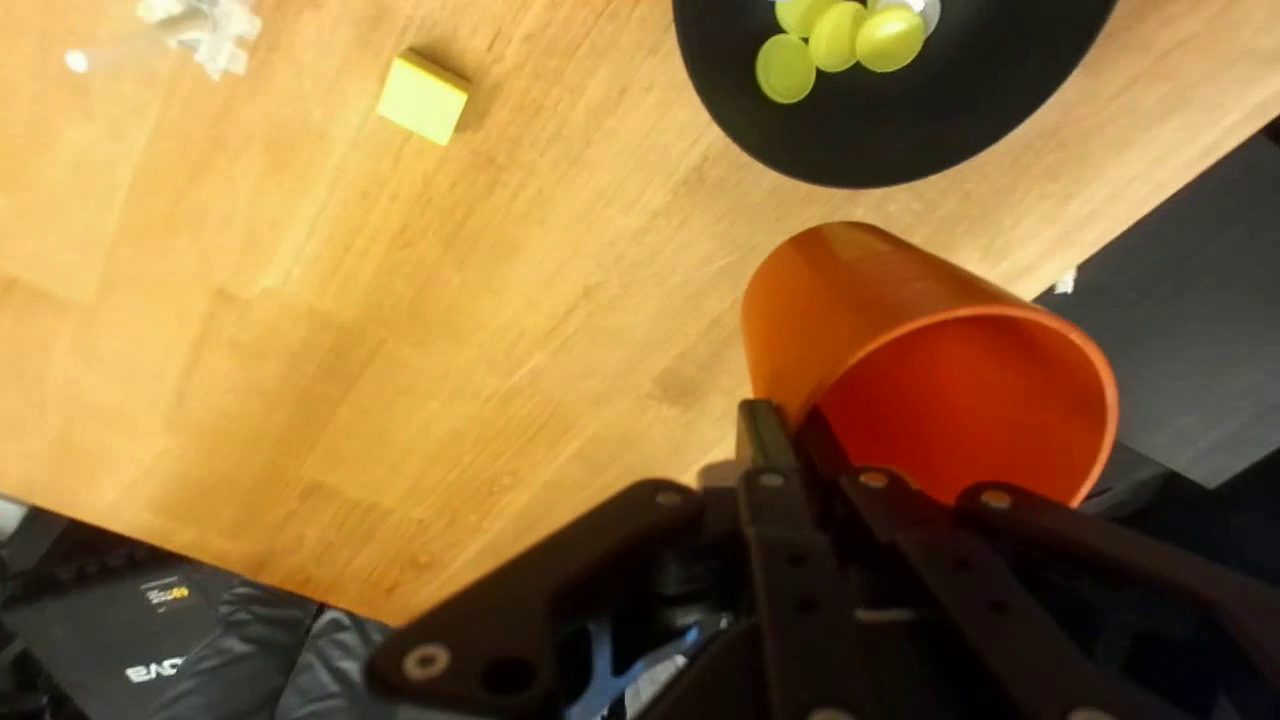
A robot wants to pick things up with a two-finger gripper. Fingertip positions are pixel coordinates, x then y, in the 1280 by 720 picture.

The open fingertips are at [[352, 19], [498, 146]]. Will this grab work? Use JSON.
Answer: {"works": true}

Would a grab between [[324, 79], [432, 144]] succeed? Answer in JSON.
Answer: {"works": false, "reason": "slips"}

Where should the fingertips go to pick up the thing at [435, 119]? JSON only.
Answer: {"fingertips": [[374, 55], [485, 115]]}

